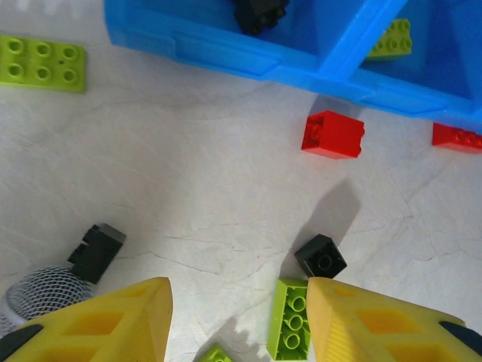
A person stands opposite the camera, facing it. Is 'reach right from the lime green lego at [31, 63]' the right advice for getting the lime brick at [394, 45]?
No

To slide the lime green lego at [31, 63] away from the lime brick at [394, 45], which way should I push it, right or left, from the camera's view?
Left

